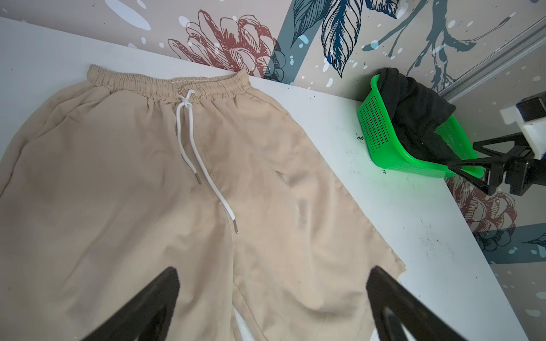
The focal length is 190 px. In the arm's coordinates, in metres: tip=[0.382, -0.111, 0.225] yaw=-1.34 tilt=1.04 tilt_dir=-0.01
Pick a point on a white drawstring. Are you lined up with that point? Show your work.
White drawstring: at (184, 103)
Going straight down, the gripper lands at: (209, 283)
Error right in the image ≈ -0.088 m
Error up in the image ≈ 0.276 m
Image right, in the arm's axes = (cos(yaw), sin(yaw)) = (cos(-1.34), sin(-1.34)) = (0.229, -0.973)
Image up, in the arm's axes = (-sin(yaw), cos(yaw)) = (0.973, 0.229)
Move = error right × image right + error up × image up = -0.088 × (0.229, -0.973) + 0.276 × (0.973, 0.229) = (0.248, 0.149) m
Target = tip + move = (0.382, -0.111) + (0.248, 0.149) = (0.630, 0.038) m
Distance to move = √(0.248² + 0.149²) = 0.289 m
Lined up (within 0.02 m)? 0.289 ≥ 0.02, so no
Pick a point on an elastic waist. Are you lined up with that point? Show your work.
Elastic waist: at (228, 85)
Going straight down, the gripper lands at: (209, 283)
Error right in the image ≈ -0.016 m (as if seen from straight overhead; perspective puts the point's pixel right of the landing spot)
Error up in the image ≈ 0.358 m
Image right, in the arm's axes = (cos(yaw), sin(yaw)) = (cos(-1.34), sin(-1.34)) = (0.229, -0.973)
Image up, in the arm's axes = (-sin(yaw), cos(yaw)) = (0.973, 0.229)
Move = error right × image right + error up × image up = -0.016 × (0.229, -0.973) + 0.358 × (0.973, 0.229) = (0.345, 0.098) m
Target = tip + move = (0.382, -0.111) + (0.345, 0.098) = (0.727, -0.013) m
Distance to move = √(0.345² + 0.098²) = 0.359 m
Lined up (within 0.02 m)? 0.359 ≥ 0.02, so no
